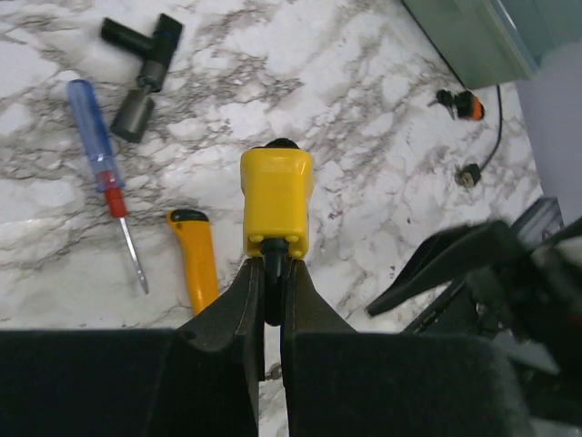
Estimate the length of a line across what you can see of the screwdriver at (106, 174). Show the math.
Actual size ≈ 19.1 cm
Edges: (76, 80), (144, 292)
Apparent size = sqrt((144 - 76)^2 + (292 - 80)^2) = 223 px
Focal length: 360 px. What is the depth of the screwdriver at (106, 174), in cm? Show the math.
Distance = focal length * actual size / apparent size = 360 * 19.1 / 223 = 30.8 cm
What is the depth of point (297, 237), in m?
0.13
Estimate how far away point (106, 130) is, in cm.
31.4
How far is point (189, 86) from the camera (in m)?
0.37
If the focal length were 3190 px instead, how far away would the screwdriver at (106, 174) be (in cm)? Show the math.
Distance = focal length * actual size / apparent size = 3190 * 19.1 / 223 = 273.2 cm
